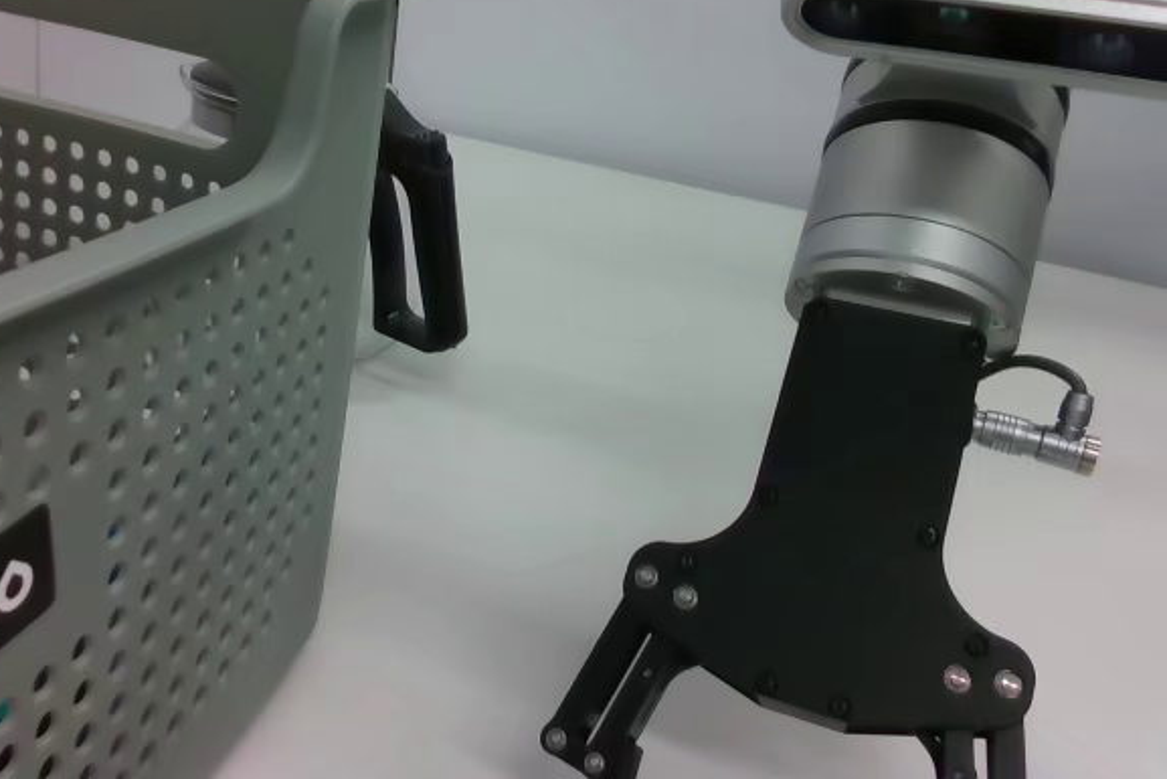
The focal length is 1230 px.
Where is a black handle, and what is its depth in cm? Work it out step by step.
Pixel: (413, 152)
Edges: (413, 117), (420, 350)
Size in the image = sqrt((420 - 413)^2 + (350 - 117)^2) = 233 px
Actual size ≈ 9.6 cm
Depth = focal length * actual size / size in the image = 1230 * 9.6 / 233 = 50.7 cm
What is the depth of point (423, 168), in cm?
48.0
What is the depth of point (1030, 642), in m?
0.406
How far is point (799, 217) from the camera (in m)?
0.820
